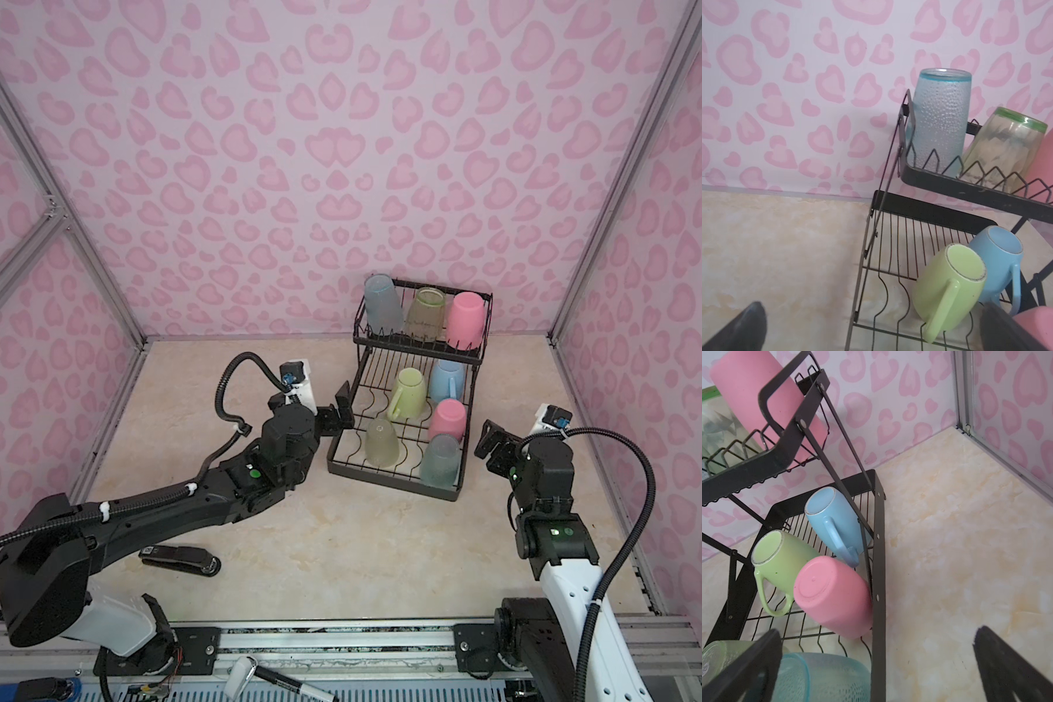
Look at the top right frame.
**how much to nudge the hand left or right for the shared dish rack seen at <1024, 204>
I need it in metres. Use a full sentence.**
Compared with the fingertips, the shared dish rack seen at <1024, 204> sits off to the side by 0.147 m right.

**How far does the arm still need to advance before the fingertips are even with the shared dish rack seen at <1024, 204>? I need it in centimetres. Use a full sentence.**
The forward offset of the shared dish rack seen at <1024, 204> from the gripper's fingertips along the gripper's axis is 12.1 cm.

